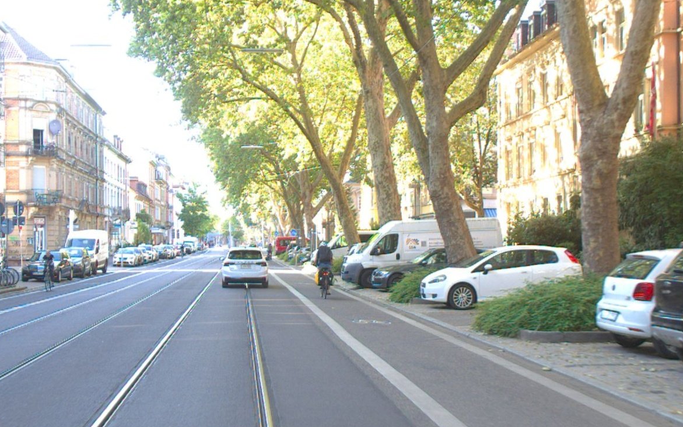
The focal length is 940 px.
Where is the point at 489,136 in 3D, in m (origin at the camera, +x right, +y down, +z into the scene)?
(10.30, -5.12, 67.01)

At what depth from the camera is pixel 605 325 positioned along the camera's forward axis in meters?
14.3

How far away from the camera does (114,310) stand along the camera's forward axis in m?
22.2

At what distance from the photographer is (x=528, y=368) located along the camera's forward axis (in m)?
12.5

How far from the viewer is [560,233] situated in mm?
44921

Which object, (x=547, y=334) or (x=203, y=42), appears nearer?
(x=547, y=334)

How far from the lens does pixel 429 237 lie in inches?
1392

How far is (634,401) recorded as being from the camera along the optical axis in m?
10.1

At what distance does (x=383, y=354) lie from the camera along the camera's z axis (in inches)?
538

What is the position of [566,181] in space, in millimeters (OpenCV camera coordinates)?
(11772, -1568, 50658)

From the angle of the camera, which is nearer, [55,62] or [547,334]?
[547,334]

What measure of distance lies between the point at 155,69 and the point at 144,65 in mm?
7519

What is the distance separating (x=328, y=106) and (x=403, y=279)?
1446 inches

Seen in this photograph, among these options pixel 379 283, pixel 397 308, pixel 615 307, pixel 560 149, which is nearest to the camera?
pixel 615 307

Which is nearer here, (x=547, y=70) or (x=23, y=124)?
(x=547, y=70)

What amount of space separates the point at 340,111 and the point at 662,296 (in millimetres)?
41435

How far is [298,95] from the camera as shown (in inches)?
2017

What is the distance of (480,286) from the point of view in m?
23.4

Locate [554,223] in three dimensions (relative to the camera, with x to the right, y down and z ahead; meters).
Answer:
(9.68, 0.43, 43.84)

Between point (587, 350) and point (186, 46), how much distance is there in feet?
110

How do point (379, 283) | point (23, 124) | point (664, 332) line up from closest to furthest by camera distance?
point (664, 332)
point (379, 283)
point (23, 124)

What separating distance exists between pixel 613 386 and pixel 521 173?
48588mm

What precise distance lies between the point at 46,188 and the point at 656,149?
53.8 meters
